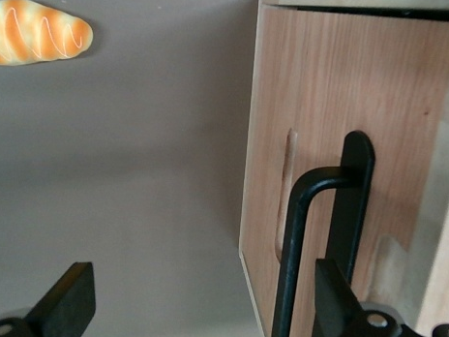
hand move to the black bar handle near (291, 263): right 4.6 centimeters / down 3.0 centimeters / forward 4.0 centimeters
